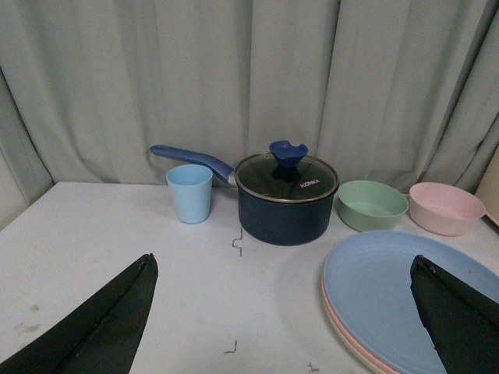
Teleop check: in the wrist view, should I jog up or down to line up with the light blue plate at (368, 265), and how far in mm? 247 millimeters down
The light blue plate at (368, 265) is to the right of the end effector, true? yes
Would a 410 millimeters advance of the TCP along its approach vector fall short of the light blue plate at (368, 265)? no
